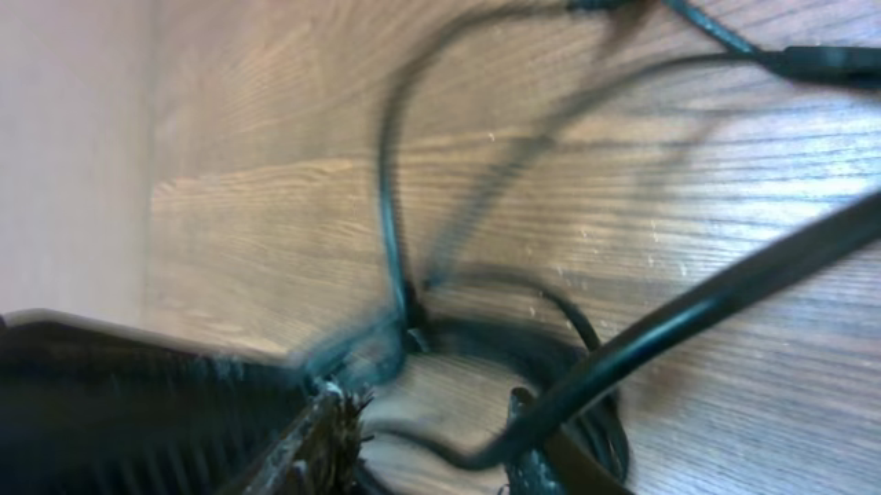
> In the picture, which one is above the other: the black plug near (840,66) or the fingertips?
The black plug near (840,66)
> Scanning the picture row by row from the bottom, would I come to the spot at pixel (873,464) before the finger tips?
Yep
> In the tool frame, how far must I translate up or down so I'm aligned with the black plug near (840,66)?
Up 0.064 metres
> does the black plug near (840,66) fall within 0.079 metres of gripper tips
Nope
